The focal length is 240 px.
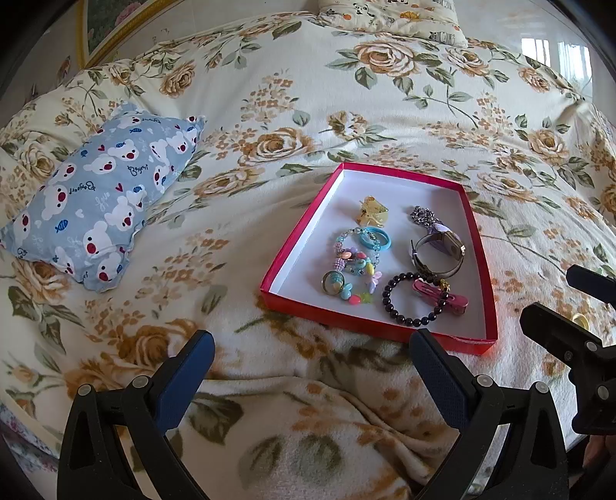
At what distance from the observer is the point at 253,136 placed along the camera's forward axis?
0.532 metres

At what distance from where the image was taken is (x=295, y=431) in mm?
141

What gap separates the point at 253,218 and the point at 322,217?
0.377ft

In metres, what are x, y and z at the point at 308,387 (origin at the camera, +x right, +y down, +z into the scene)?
(-0.003, 0.106, 0.184)

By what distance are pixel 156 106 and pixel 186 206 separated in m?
0.444

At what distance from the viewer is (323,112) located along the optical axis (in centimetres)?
50.6

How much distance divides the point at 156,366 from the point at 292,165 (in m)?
0.456

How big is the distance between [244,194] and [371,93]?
1.356 feet

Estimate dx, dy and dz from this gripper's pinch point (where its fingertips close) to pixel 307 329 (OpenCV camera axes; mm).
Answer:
(-4, 26, 83)

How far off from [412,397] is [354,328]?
0.255ft

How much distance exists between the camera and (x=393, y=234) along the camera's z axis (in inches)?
11.19

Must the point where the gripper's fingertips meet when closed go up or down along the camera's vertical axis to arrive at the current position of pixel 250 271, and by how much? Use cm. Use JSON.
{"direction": "up", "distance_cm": 2.5}

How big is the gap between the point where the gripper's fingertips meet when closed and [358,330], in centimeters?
8.0

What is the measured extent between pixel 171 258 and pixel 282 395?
28.2 centimetres

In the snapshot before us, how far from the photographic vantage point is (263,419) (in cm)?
15.8

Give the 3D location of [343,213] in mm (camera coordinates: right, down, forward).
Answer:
(43, -69, 321)

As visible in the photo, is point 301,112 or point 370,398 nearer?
point 370,398

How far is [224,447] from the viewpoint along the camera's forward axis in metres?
0.145

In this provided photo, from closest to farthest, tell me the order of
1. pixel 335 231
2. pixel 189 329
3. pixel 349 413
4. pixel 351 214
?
pixel 349 413 → pixel 189 329 → pixel 335 231 → pixel 351 214

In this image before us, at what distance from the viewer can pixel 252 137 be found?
53.3 centimetres

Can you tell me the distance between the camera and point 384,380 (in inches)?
6.83

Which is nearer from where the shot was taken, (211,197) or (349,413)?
(349,413)

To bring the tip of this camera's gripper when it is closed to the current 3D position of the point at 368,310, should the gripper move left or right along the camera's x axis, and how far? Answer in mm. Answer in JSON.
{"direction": "right", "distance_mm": 52}

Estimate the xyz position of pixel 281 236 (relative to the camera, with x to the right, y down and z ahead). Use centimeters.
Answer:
(-4.0, -3.6, 31.2)

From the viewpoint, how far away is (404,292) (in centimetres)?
22.0

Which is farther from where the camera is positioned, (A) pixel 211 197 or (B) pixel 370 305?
(A) pixel 211 197

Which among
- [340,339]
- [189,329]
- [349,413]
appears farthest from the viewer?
[189,329]
